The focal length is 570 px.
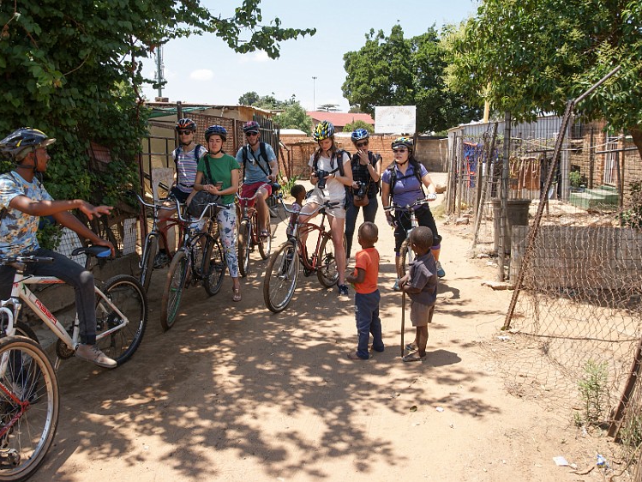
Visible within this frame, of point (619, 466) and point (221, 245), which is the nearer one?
point (619, 466)

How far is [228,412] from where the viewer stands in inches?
171

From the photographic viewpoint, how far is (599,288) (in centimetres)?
715

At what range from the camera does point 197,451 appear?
3.79 meters

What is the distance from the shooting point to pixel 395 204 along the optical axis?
23.7 ft

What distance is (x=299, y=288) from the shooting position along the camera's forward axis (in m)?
7.73

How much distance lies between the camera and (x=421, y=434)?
400cm

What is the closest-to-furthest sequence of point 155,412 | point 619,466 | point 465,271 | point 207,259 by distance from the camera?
point 619,466, point 155,412, point 207,259, point 465,271

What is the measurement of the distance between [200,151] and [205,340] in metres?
2.57

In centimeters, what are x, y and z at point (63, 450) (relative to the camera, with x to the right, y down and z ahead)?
(-173, 140, 379)

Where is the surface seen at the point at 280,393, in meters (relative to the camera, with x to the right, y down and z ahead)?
(-0.33, 1.25, 4.66)

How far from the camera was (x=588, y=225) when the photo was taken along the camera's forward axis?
7.42m

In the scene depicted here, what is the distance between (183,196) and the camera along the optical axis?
7.27m

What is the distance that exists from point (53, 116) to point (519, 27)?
19.4 feet

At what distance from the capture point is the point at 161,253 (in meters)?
6.79

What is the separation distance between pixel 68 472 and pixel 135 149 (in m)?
4.78

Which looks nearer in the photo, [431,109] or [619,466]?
[619,466]

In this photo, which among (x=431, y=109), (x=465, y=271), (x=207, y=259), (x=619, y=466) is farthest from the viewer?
(x=431, y=109)

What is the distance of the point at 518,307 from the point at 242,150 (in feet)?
14.4

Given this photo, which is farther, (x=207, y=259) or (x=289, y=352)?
(x=207, y=259)

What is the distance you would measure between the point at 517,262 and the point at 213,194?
4.00m

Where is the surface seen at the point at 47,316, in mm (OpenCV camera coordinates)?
(-1993, 553, 4124)

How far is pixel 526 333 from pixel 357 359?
1889 millimetres
